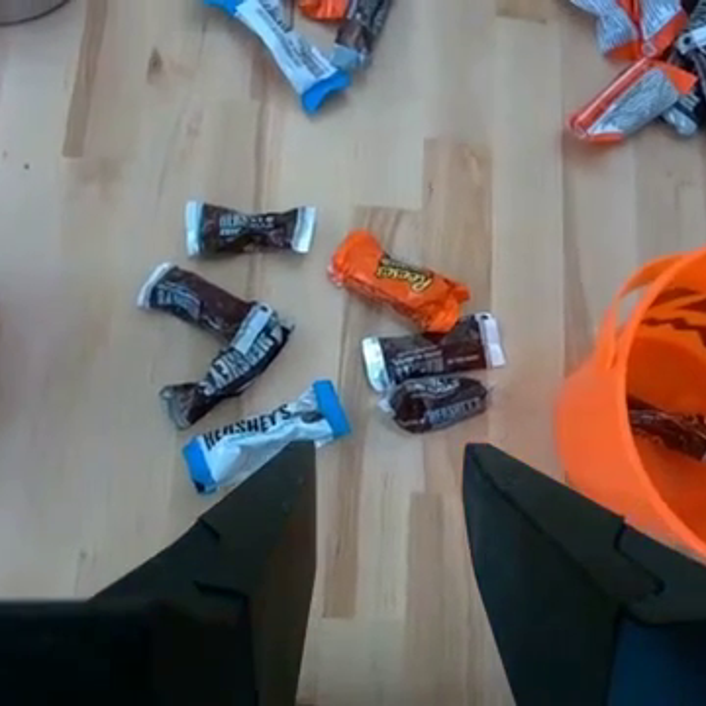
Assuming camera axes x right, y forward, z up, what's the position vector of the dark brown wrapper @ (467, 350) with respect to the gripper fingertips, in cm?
(6.6, 25.4, 2.4)
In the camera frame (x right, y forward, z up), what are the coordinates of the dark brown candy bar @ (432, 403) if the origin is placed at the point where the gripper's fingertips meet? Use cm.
(4.3, 23.6, -0.5)
